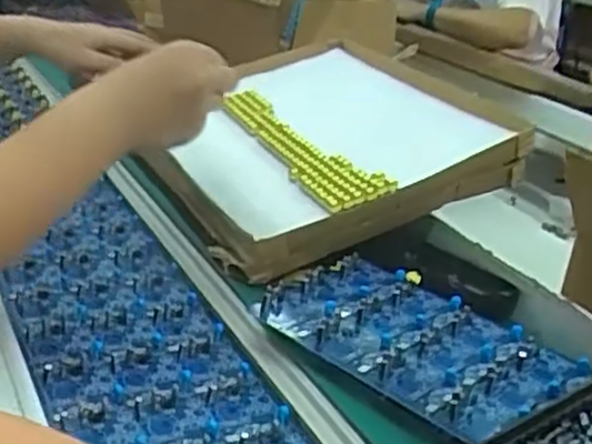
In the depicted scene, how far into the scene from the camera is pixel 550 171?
1.085 metres

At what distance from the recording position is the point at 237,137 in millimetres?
753

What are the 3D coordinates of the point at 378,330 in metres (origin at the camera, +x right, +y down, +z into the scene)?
(0.054, 0.071, 0.523)

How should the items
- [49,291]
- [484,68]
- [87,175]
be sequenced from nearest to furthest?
[49,291] → [87,175] → [484,68]

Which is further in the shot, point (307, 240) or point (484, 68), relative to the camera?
point (484, 68)

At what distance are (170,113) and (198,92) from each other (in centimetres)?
2.5

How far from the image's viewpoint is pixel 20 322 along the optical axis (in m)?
0.524

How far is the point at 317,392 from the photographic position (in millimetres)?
482

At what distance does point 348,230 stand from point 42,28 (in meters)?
0.442

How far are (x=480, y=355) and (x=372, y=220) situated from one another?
0.142 m

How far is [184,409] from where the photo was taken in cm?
46.8

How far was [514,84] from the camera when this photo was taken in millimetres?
1028

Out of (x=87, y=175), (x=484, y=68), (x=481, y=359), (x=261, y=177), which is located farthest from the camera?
(x=484, y=68)

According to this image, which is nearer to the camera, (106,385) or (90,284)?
(106,385)

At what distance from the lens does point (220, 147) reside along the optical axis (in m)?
0.743

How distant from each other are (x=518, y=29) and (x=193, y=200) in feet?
3.237

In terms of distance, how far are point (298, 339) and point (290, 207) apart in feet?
0.568

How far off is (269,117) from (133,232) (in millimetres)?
178

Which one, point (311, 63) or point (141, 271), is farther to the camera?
point (311, 63)

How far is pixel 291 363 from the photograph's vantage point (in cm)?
50.5

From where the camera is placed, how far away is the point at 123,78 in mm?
552

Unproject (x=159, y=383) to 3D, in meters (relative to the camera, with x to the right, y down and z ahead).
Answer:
(-0.084, 0.100, 0.491)

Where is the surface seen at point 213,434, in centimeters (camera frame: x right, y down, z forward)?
(-4.7, 12.1, 45.0)
